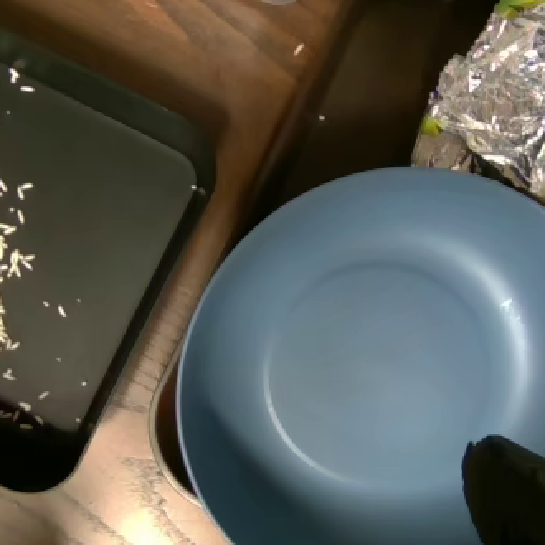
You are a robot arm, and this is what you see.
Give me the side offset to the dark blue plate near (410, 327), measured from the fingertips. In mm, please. right 102 millimeters
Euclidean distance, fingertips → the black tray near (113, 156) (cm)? approximately 20.6 centimeters
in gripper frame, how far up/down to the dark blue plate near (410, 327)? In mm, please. down 72 millimeters
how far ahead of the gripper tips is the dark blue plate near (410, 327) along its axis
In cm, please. approximately 16.7 centimeters
